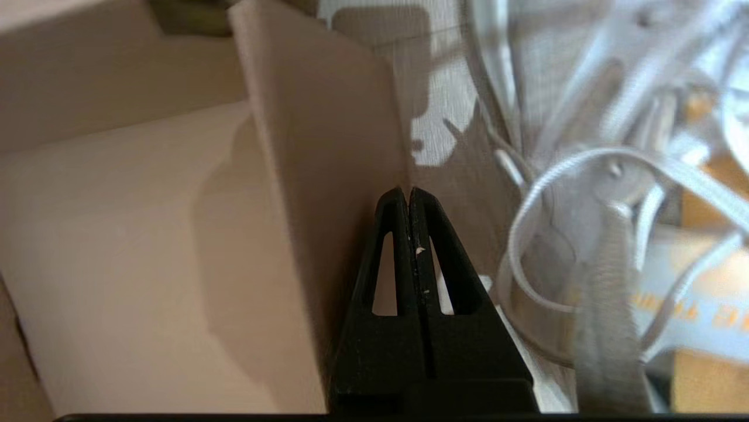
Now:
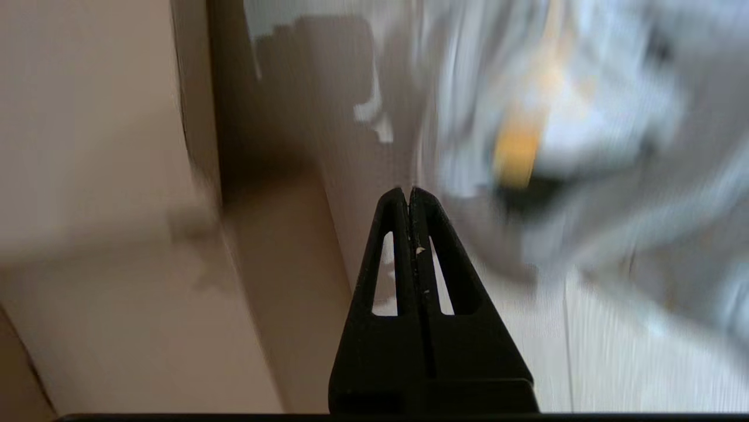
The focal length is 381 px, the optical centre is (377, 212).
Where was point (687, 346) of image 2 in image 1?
out of view
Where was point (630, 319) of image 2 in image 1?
out of view
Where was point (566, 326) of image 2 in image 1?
out of view
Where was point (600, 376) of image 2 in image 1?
out of view
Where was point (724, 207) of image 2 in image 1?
out of view
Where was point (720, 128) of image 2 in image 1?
out of view
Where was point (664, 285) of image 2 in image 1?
out of view
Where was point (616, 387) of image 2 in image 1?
out of view
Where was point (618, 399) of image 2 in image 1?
out of view
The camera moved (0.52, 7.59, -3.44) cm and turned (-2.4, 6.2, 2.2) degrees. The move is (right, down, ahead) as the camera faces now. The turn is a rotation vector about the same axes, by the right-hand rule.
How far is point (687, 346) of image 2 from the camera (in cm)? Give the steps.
Match in image 1: out of view, so can't triangulate
Depth by eye ≈ 25.4 cm
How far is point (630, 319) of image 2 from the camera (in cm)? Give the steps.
Match in image 1: out of view, so can't triangulate
Depth by eye ≈ 25.3 cm
